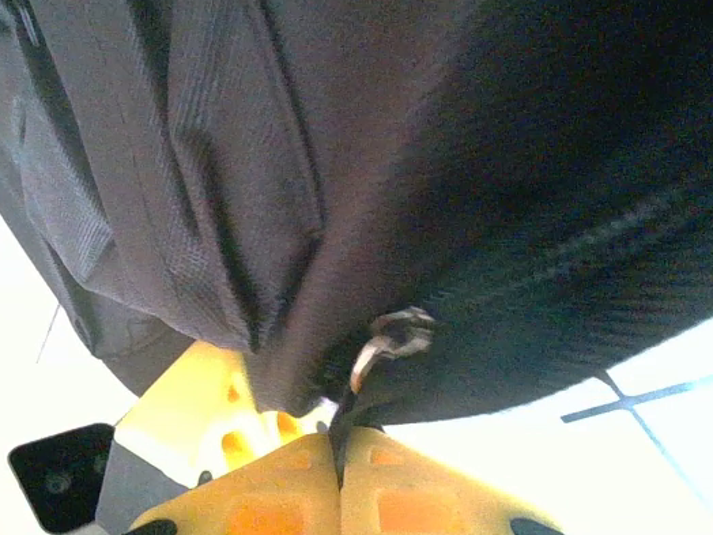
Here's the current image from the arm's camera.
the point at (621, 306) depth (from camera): 8 cm
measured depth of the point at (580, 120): 8 cm
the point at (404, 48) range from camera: 8 cm
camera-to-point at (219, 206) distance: 11 cm
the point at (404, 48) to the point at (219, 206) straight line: 5 cm
